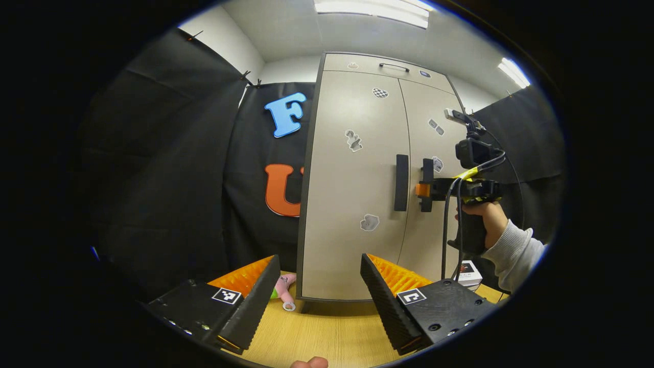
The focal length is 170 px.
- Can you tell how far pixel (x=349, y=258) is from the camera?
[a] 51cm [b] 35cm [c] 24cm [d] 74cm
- [b]
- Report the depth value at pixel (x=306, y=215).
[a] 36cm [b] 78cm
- [a]
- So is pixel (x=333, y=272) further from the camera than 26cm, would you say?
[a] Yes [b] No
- [a]
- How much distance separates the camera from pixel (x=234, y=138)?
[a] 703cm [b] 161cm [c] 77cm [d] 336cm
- [c]
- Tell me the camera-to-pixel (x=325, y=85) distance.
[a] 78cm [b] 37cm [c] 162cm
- [b]
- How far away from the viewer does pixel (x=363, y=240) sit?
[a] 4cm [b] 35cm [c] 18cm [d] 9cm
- [b]
